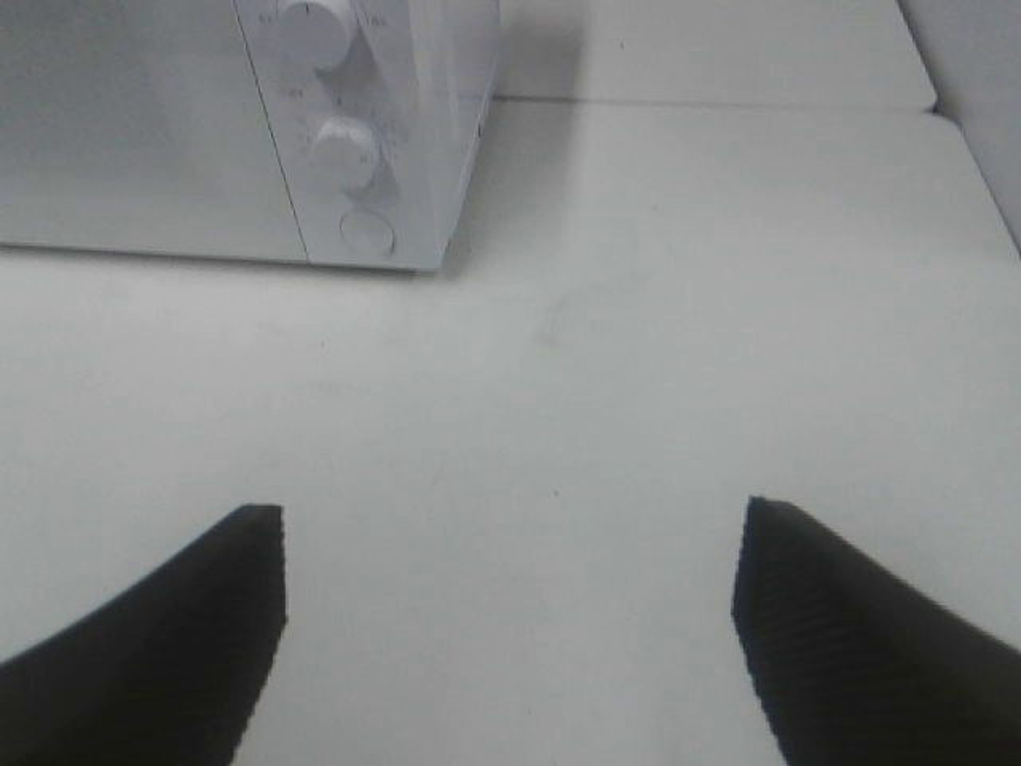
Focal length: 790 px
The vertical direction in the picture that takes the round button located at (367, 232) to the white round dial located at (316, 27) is up.
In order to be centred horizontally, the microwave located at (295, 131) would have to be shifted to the right.
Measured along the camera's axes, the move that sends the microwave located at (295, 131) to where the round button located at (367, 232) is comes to 3.3 centimetres right, 5.1 centimetres down and 4.9 centimetres forward.
